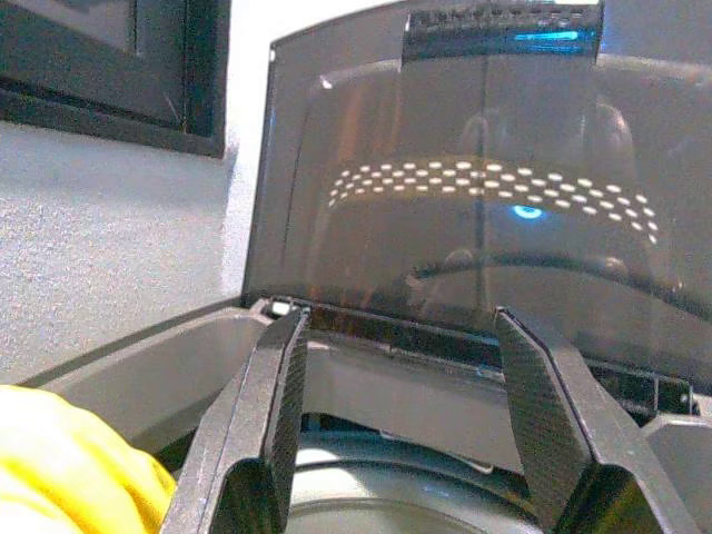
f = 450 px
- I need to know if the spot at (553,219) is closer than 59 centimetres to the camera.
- Yes.
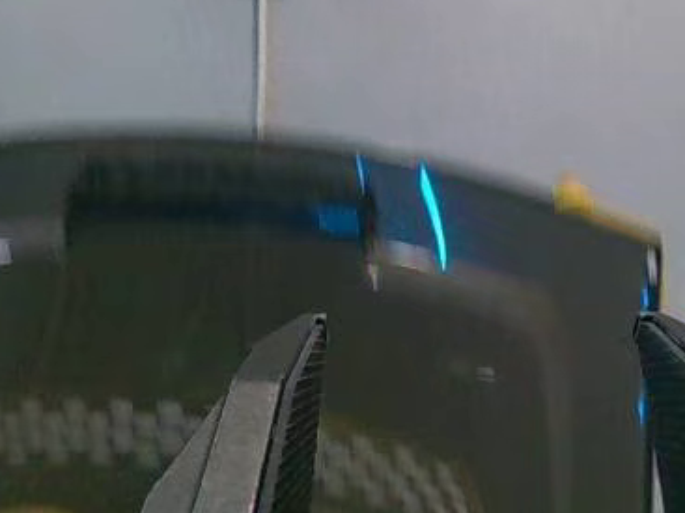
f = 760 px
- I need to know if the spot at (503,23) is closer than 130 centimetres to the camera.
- Yes.
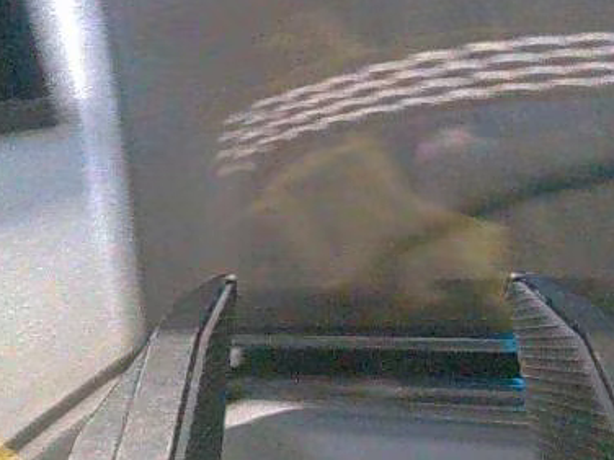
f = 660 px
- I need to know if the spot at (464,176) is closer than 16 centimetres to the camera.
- No.
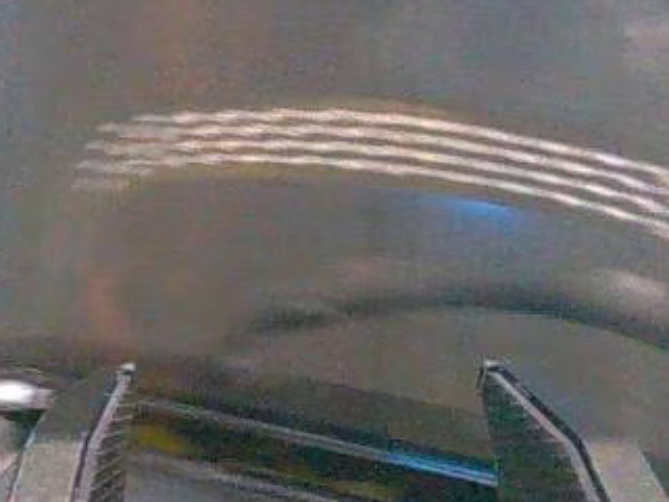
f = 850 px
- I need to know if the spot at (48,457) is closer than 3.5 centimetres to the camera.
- No.
